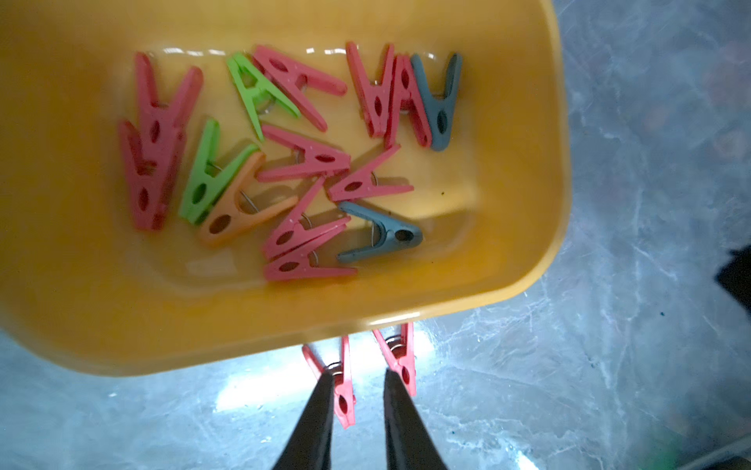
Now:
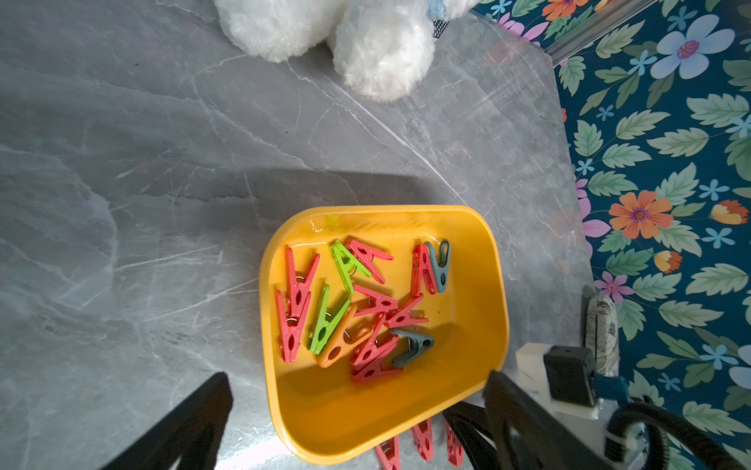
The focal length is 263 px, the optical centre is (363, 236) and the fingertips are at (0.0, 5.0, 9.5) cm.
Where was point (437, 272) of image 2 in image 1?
[431, 107]
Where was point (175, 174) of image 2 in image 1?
out of view
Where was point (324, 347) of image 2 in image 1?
[203, 214]
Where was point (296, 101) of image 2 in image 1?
out of view
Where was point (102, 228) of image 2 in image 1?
out of view
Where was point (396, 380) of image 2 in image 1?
[339, 285]
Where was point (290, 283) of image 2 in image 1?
[141, 109]
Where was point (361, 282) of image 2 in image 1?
[282, 126]
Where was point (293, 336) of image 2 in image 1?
[147, 191]
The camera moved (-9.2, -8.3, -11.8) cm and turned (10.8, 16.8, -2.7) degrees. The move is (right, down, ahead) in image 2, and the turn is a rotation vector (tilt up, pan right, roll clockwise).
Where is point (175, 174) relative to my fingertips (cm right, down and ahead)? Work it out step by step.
In image 1: out of view, so can't triangulate
Depth ≈ 21.0 cm
Right of the camera ≈ -15.0 cm
Down from the camera ≈ -4.7 cm
Offset = (right, down, depth) - fingertips = (-15.0, -4.7, 21.0) - (0.0, 5.0, 9.5) = (-15.0, -9.7, 11.5) cm
Between the fingers? no
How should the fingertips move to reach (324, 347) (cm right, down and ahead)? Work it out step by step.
In image 1: (203, 214)
Lens distortion: small
With the camera's turn undone = (203, 214) rotated by (-10.8, -16.8, 2.7) degrees = (70, 253)
Shift in x = 70 - 324 = -254 px
Pixels from centre = 70 - 363 = -293 px
Depth = (focal length × move right - pixels from centre × move ahead) / shift = (263 × (-9.2) - (-293) × (-11.8)) / (-254) = (-2419.6 - 3457.4) / (-254) = -5877 / (-254) = 23.1 cm
Right of the camera ≈ -3.5 cm
Down from the camera ≈ 9.2 cm
Offset = (right, down, depth) - fingertips = (-3.5, 9.2, 23.1) - (0.0, 5.0, 9.5) = (-3.5, 4.2, 13.6) cm
Between the fingers? no
